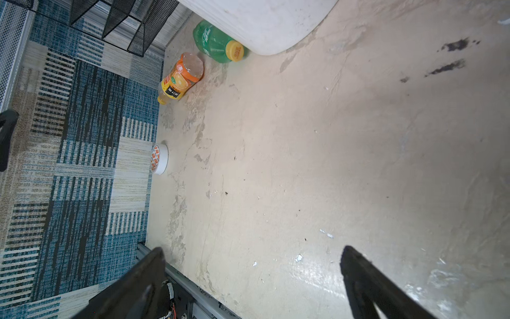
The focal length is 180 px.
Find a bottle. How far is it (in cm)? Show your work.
Location: (186, 73)
Opposite edges: (170, 73), (189, 87)
Size in the image = √((189 − 170)² + (87 − 73)²) = 24 px
Real size ≈ 6.0 cm
Distance from the camera = focal length × real size ÷ size in the image = 180 × 6.0 ÷ 24 = 45.0 cm
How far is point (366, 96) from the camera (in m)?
0.197
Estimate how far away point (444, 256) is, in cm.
14.4
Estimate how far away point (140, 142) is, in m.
0.692
